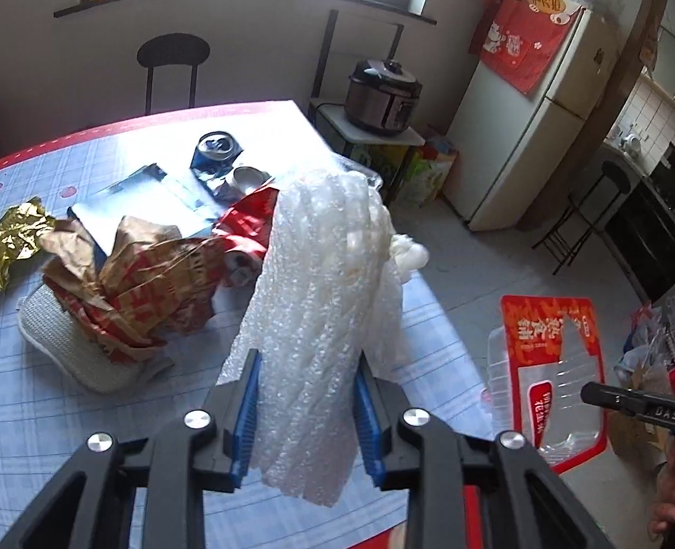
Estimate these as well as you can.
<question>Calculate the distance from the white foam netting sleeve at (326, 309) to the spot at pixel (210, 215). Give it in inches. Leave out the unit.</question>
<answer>10.1</answer>
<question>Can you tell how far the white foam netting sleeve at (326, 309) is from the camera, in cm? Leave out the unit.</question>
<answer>11.5</answer>
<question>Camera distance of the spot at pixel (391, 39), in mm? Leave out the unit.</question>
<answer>1189</answer>
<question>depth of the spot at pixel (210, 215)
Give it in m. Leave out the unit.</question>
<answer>0.323</answer>
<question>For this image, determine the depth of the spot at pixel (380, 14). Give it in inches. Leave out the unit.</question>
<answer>41.9</answer>
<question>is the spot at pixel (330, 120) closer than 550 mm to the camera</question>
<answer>No.</answer>
